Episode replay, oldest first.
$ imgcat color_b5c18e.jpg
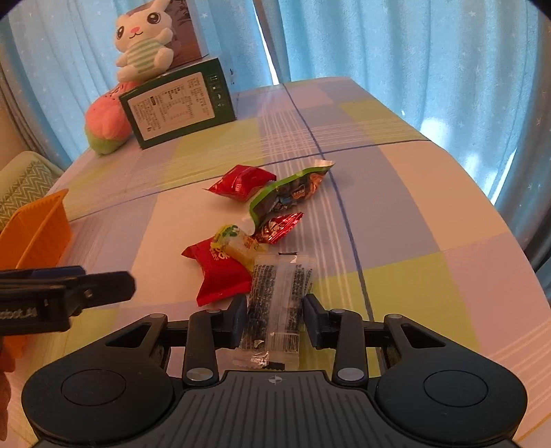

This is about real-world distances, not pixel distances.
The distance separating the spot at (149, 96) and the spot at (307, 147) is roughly 12.2 inches.
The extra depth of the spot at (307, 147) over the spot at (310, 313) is 8.4 inches.
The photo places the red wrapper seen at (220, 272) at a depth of 7.5 inches.
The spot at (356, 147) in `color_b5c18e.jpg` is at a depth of 12.2 inches.
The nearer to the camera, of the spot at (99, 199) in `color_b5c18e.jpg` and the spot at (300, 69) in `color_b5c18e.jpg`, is the spot at (99, 199) in `color_b5c18e.jpg`.
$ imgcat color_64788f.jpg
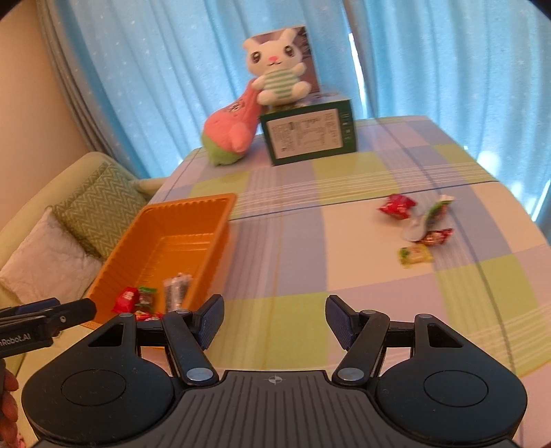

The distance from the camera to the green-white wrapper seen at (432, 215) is 13.0 inches.
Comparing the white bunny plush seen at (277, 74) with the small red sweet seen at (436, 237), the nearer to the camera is the small red sweet.
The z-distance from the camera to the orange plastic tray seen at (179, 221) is 18.2 inches.
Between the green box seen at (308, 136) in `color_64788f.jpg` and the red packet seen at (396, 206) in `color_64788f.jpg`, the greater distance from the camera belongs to the green box.
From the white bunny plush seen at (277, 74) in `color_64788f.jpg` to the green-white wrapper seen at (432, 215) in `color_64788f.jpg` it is 16.4 inches.
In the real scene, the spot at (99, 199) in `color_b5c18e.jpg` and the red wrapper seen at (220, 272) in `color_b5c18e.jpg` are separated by 12.7 inches, point to point.
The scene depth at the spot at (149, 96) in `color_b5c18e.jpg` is 14.9 inches.
